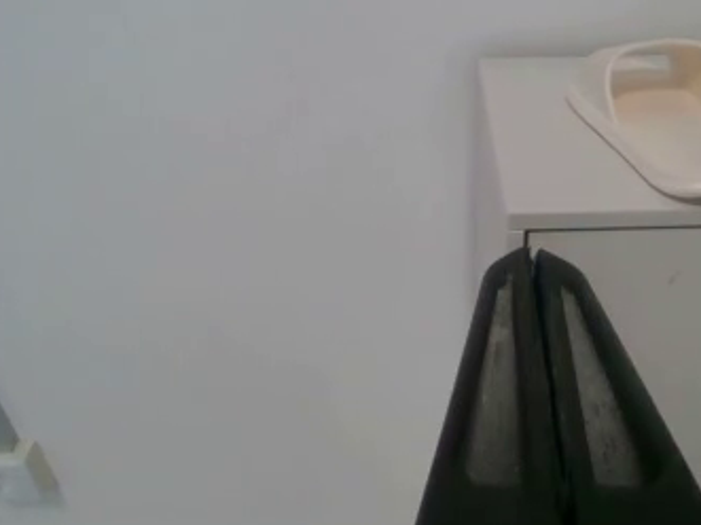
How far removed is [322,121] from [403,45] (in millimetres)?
91

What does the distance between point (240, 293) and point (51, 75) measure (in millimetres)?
233

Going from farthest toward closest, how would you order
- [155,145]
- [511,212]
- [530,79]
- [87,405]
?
[87,405]
[155,145]
[530,79]
[511,212]

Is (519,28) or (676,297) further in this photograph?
(519,28)

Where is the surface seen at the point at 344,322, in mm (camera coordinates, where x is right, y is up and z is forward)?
(-5, -60, 694)

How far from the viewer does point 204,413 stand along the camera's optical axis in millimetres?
771

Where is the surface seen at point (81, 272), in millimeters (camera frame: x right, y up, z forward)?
(-241, -11, 687)

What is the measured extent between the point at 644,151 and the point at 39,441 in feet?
2.338

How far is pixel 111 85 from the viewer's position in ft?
1.953

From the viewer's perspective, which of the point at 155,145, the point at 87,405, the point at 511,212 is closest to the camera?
the point at 511,212

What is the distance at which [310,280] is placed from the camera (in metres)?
0.672

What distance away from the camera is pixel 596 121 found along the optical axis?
39.9 centimetres

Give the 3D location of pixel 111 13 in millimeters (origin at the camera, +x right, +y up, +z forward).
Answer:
(-174, 184, 568)

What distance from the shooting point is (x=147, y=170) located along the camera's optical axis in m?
0.630

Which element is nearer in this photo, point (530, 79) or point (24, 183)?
point (530, 79)

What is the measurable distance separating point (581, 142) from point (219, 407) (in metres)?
0.512

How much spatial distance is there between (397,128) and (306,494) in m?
0.464

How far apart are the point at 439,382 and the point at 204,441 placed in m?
0.270

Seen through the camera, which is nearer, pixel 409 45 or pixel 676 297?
pixel 676 297

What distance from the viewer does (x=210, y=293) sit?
689 mm

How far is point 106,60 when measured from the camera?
586 millimetres

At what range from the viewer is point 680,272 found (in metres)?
0.335

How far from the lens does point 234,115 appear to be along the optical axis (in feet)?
1.962
